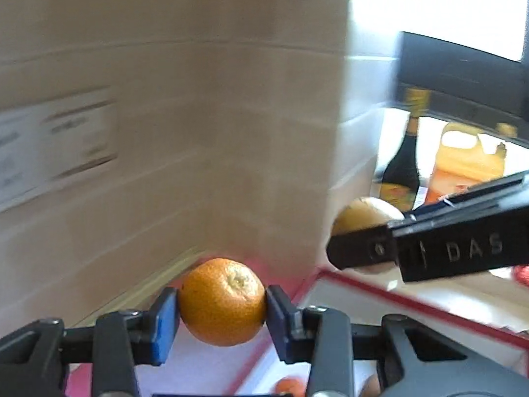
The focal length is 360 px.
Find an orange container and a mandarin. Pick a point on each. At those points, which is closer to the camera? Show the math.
Orange container: at (466, 163), depth ≈ 49.4 cm
Mandarin: at (223, 301), depth ≈ 12.9 cm
Comparison: 12.9 < 49.4
Closer: mandarin
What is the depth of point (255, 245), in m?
0.49
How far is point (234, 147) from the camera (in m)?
0.45
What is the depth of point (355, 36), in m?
0.34
